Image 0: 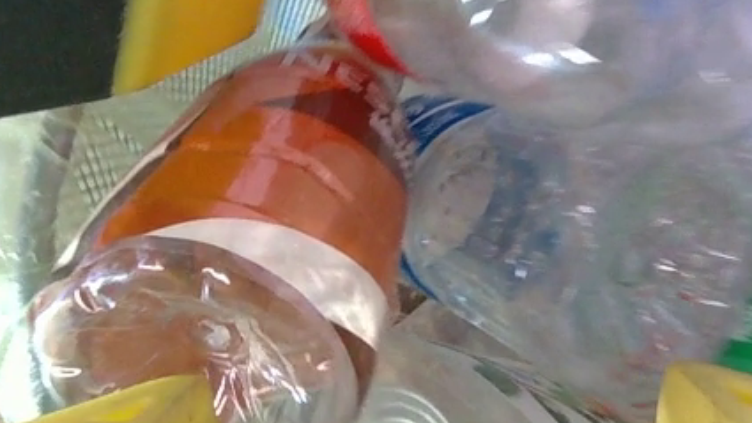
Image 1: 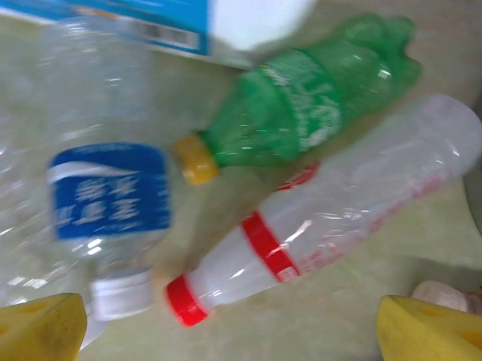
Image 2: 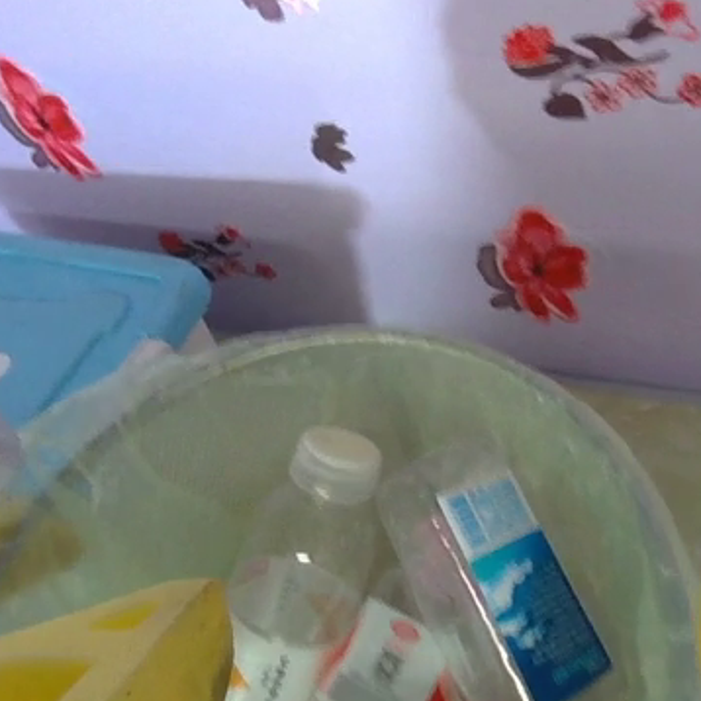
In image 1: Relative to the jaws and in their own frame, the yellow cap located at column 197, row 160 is two centimetres to the left, zero centimetres up and ten centimetres forward.
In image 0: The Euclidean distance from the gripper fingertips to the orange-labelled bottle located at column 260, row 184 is five centimetres.
